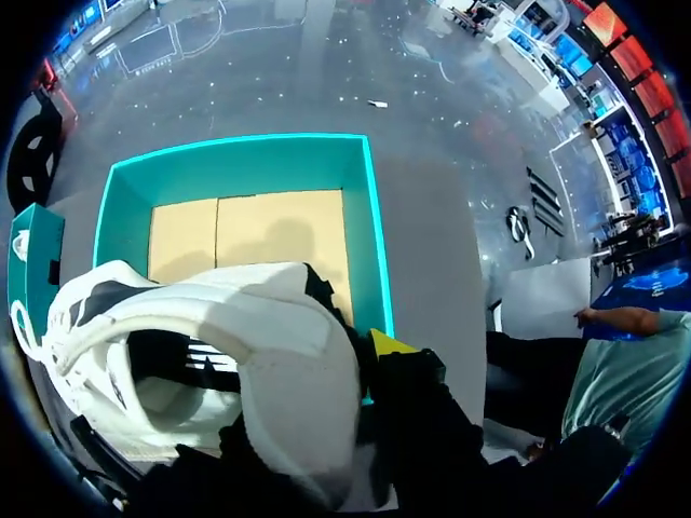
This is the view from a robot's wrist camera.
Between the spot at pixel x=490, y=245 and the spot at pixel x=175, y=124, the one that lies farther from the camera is the spot at pixel x=490, y=245.
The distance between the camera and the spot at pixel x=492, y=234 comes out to 140 cm.
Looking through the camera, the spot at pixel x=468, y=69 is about 165 cm away.
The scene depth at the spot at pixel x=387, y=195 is 41 cm.
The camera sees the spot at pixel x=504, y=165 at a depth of 159 cm.
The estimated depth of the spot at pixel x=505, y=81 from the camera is 189 cm.
